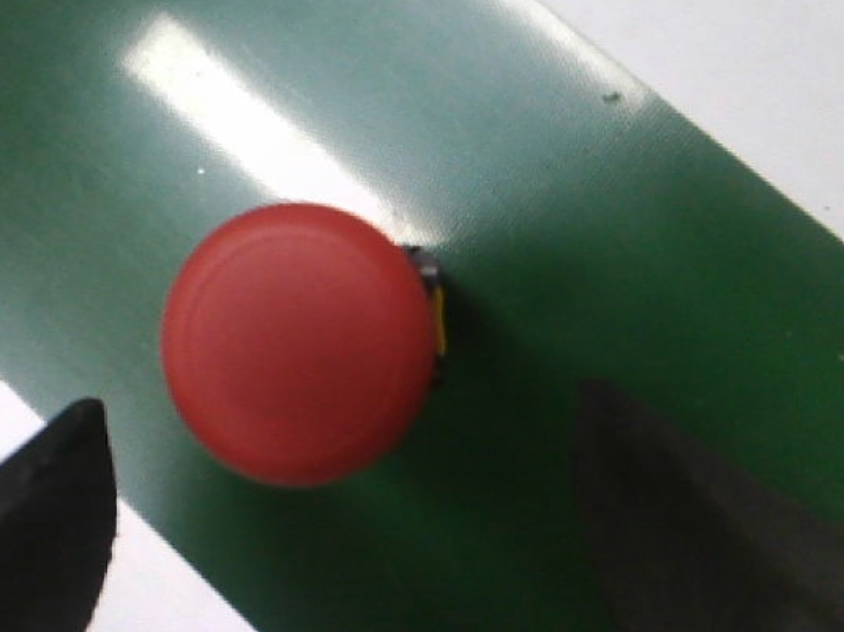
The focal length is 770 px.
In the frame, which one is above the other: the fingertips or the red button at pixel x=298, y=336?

In the frame, the red button at pixel x=298, y=336 is above the fingertips.

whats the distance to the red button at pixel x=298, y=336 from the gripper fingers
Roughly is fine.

Close to 3cm.

